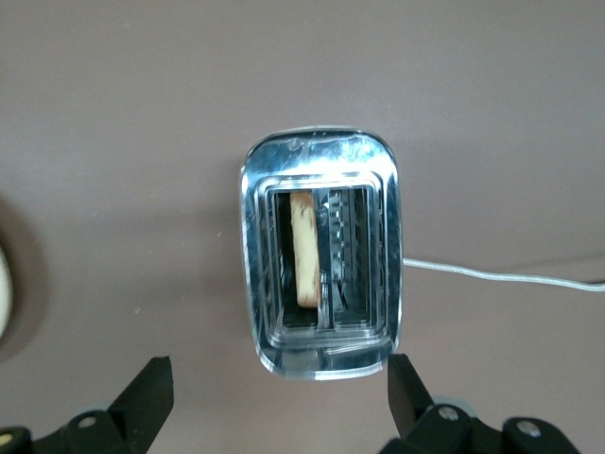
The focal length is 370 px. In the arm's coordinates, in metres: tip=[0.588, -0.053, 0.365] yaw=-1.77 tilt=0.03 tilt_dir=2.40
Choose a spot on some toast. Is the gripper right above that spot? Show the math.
Toast: at (304, 249)
Going straight down, the gripper lands at: (294, 261)
Gap right in the picture ~ 0.010 m
Gap up in the picture ~ 0.013 m
Picture right, in the arm's axes = (cos(yaw), sin(yaw)) = (cos(-1.77), sin(-1.77)) = (-0.198, -0.980)
Picture up, in the arm's axes = (-sin(yaw), cos(yaw)) = (0.980, -0.198)
Move = gap right * picture right + gap up * picture up = 0.010 * (-0.198, -0.980) + 0.013 * (0.980, -0.198) = (0.011, -0.012) m
New position = tip + move = (0.588, -0.053) + (0.011, -0.012) = (0.599, -0.065) m
Length of the move = sqrt(0.011**2 + (-0.012)**2) = 0.016 m
Lined up (within 0.02 m)? 0.016 < 0.02, so yes
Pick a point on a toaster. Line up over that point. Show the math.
Toaster: at (319, 331)
Going straight down, the gripper lands at: (294, 261)
Gap right in the picture ~ 0.023 m
Gap up in the picture ~ -0.072 m
Picture right, in the arm's axes = (cos(yaw), sin(yaw)) = (cos(-1.77), sin(-1.77)) = (-0.198, -0.980)
Picture up, in the arm's axes = (-sin(yaw), cos(yaw)) = (0.980, -0.198)
Move = gap right * picture right + gap up * picture up = 0.023 * (-0.198, -0.980) + (-0.072) * (0.980, -0.198) = (-0.075, -0.008) m
New position = tip + move = (0.588, -0.053) + (-0.075, -0.008) = (0.513, -0.061) m
Length of the move = sqrt((-0.075)**2 + (-0.008)**2) = 0.075 m
Lined up already (within 0.02 m)? 0.075 >= 0.02, so no
